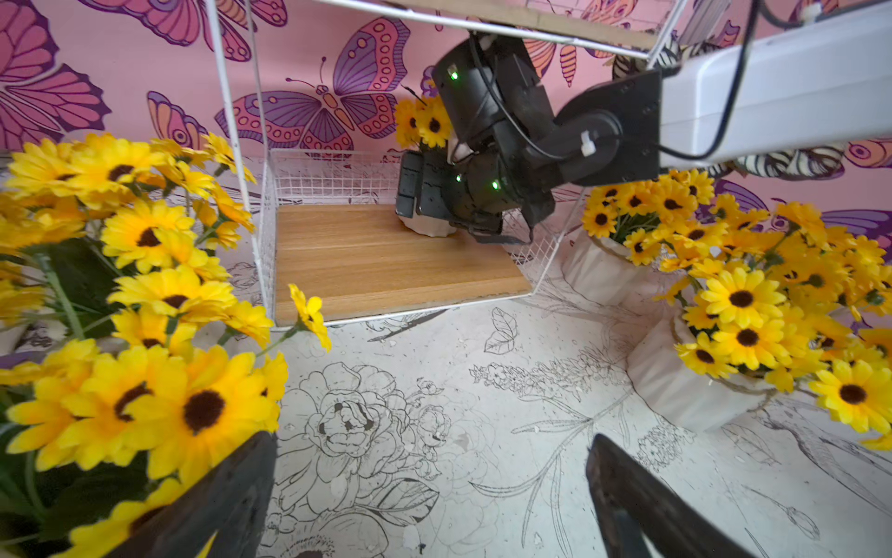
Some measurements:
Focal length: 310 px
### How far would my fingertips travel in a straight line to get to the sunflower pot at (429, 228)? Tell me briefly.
Close to 12.9 inches.

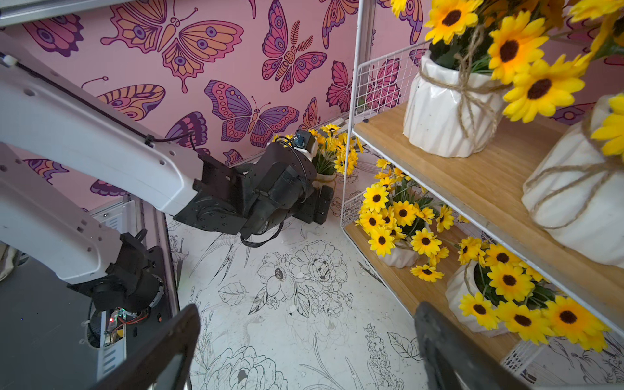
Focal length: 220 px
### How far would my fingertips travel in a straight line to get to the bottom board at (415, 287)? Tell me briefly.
Close to 14.2 inches.

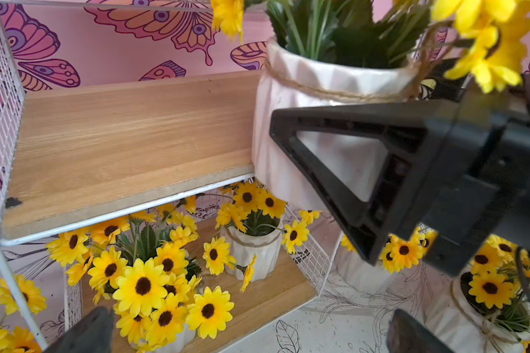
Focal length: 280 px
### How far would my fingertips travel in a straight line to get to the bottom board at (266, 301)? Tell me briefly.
Close to 12.0 inches.

